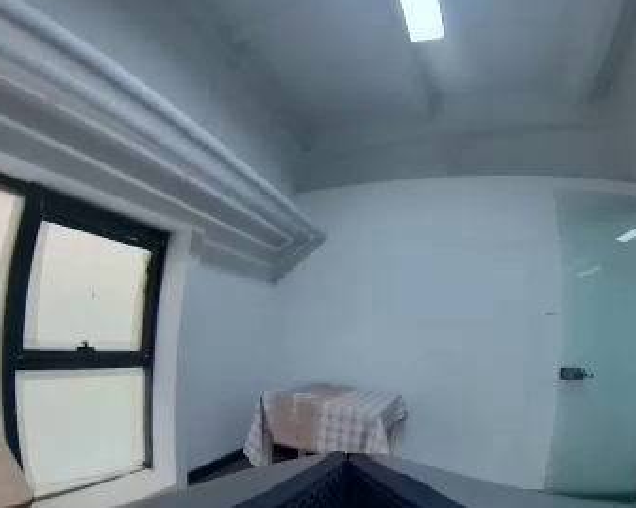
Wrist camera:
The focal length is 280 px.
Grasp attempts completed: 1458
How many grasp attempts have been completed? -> 1458 grasp attempts have been completed.
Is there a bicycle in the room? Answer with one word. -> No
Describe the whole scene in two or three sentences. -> A mostly bare room with pale walls has a small table in the corner, draped with a checked cloth. A dark-framed window is on the left, with pipes running along the wall above it, and a frosted or tinted glass panel is on the right. A bright light shines from the ceiling.
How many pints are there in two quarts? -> There are four pints in two quarts.
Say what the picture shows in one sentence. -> The picture shows a sparse room with a cloth-covered table in the corner, a dark-framed window on the left and a greenish glass panel on the right.
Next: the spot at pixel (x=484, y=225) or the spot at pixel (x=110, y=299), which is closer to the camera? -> Looking at the spot at pixel (x=484, y=225) and the spot at pixel (x=110, y=299), what sits nearer the lens is the spot at pixel (x=110, y=299).
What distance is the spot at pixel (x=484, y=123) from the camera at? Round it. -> The spot at pixel (x=484, y=123) has a depth from the camera of 7 feet.
